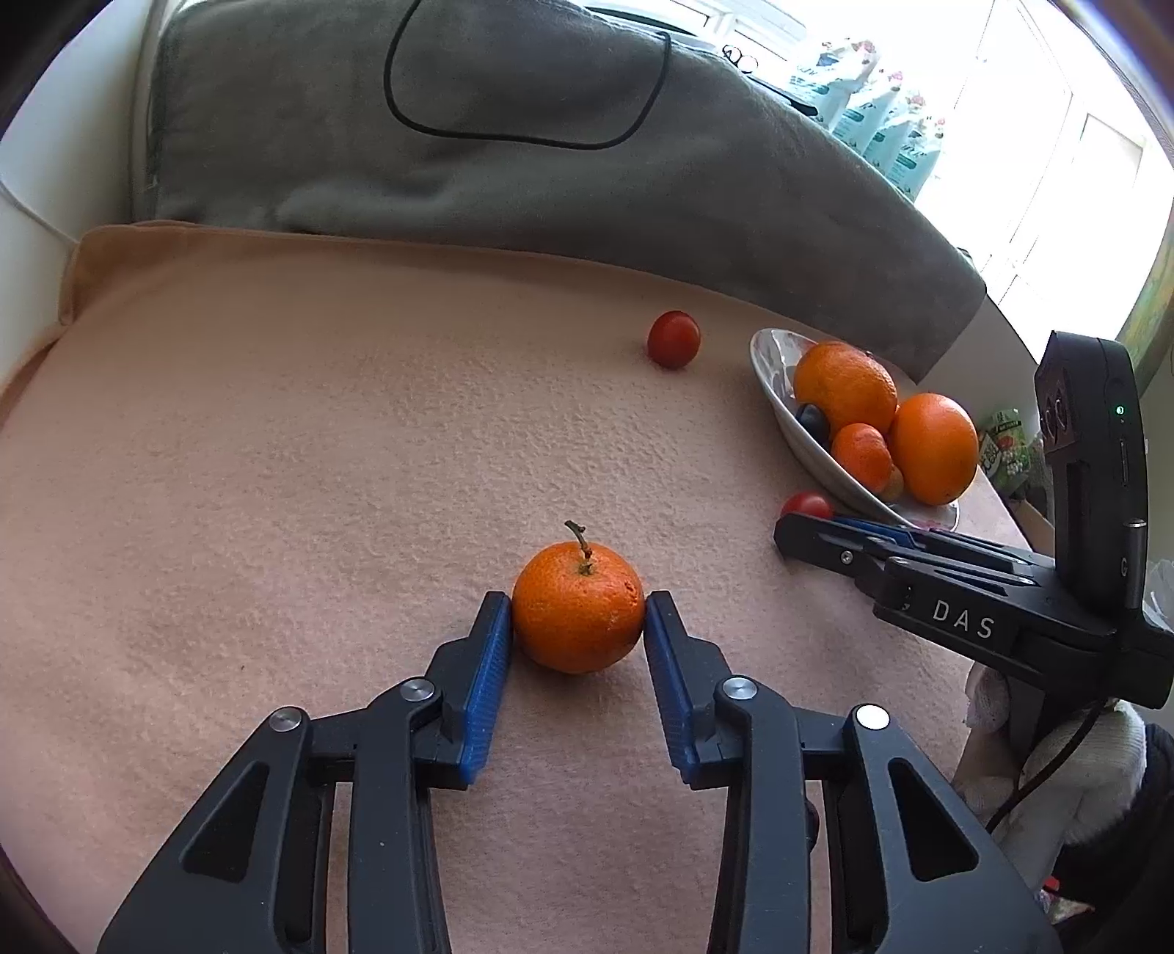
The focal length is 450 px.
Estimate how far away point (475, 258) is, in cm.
25.7
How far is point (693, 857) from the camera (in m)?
0.088
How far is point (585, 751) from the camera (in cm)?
10.5
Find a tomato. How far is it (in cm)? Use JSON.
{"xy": [674, 336], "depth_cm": 23.5}
